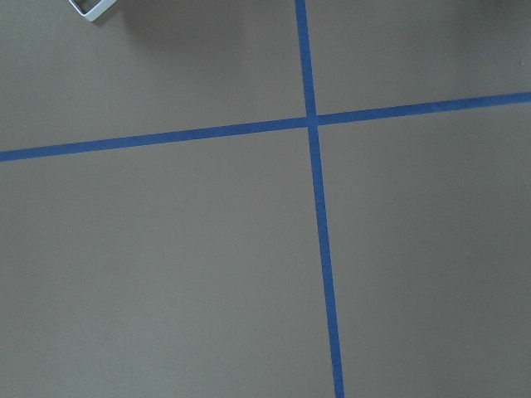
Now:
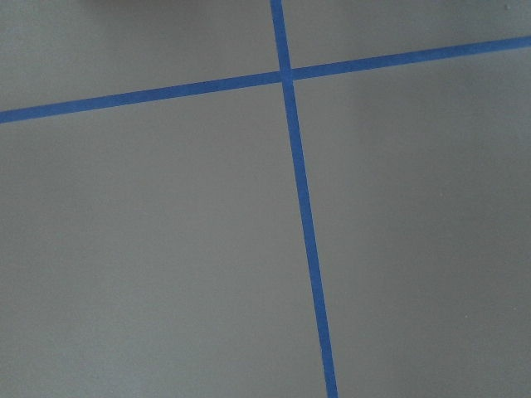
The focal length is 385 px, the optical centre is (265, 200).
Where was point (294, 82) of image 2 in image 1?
[319, 127]
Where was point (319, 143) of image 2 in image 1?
[339, 182]
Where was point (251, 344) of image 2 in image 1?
[270, 357]
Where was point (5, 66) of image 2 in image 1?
[68, 106]
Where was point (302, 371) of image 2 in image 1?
[314, 384]
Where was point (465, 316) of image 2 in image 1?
[467, 345]
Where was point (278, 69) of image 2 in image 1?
[304, 115]
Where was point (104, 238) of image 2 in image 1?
[146, 257]
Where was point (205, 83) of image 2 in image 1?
[239, 126]
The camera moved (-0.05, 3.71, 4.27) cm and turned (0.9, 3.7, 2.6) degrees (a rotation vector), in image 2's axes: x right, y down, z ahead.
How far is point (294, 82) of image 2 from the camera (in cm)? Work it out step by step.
In image 1: (319, 127)
Lens distortion: small
With the camera's turn undone = (319, 127) rotated by (-0.9, -3.7, -2.6) degrees = (291, 132)
Parallax in y = 132 − 82 = 50 px
Pixels from centre = 132 − 200 = -68 px
Depth = (focal length × move down − pixels from centre × move ahead) ÷ parallax = (385 × 3.71 − (-68) × 4.27) ÷ 50 = (1428.35 − (-290.36)) ÷ 50 = 1718.71 ÷ 50 = 34.4 cm
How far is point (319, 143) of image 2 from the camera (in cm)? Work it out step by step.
In image 1: (339, 182)
Lens distortion: small
With the camera's turn undone = (339, 182) rotated by (-0.9, -3.7, -2.6) degrees = (313, 185)
Parallax in y = 185 − 143 = 42 px
Pixels from centre = 185 − 200 = -15 px
Depth = (focal length × move down − pixels from centre × move ahead) ÷ parallax = (385 × 3.71 − (-15) × 4.27) ÷ 42 = (1428.35 − (-64.05)) ÷ 42 = 1492.4 ÷ 42 = 35.5 cm
